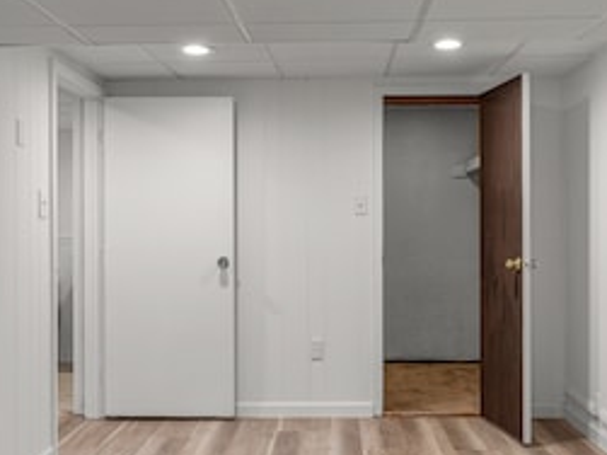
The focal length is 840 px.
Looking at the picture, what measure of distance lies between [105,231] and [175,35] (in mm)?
2212

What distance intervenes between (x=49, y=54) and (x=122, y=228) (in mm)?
1249

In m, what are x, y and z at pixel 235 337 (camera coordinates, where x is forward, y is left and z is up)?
(5.05, 0.41, -0.67)

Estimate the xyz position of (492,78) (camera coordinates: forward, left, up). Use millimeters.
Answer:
(5038, -1117, 880)

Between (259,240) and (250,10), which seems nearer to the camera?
(250,10)

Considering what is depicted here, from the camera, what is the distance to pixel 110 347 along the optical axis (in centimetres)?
501

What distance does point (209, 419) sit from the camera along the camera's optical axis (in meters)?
4.99

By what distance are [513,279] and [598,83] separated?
1.13 m

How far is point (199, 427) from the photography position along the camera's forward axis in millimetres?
4829

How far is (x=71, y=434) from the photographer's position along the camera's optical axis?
4679mm

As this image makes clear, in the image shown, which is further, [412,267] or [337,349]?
[412,267]

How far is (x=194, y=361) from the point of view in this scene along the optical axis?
500 cm

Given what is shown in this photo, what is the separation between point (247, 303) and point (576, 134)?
2174 millimetres

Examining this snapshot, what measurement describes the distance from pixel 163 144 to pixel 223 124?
1.24 ft

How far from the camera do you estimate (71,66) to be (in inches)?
177

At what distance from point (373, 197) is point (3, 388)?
8.10 ft

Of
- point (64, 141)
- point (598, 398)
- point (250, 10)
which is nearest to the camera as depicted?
point (250, 10)

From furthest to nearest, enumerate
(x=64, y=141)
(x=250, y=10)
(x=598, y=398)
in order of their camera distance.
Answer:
(x=64, y=141)
(x=598, y=398)
(x=250, y=10)

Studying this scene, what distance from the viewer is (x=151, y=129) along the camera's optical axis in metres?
5.01

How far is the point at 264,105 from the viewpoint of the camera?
512cm

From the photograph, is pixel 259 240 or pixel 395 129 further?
pixel 395 129

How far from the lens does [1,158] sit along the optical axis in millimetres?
3504

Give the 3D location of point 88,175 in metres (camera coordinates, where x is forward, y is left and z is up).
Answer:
(5.01, 1.29, 0.31)
